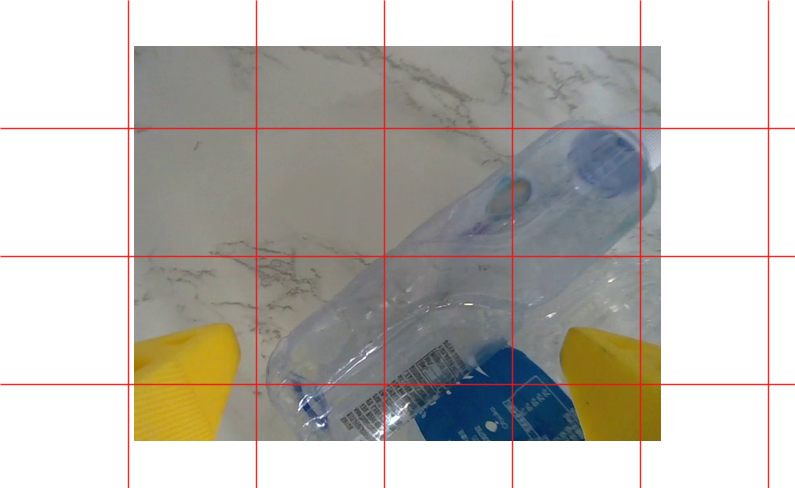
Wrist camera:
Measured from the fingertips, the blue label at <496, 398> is forty-one millimetres away.
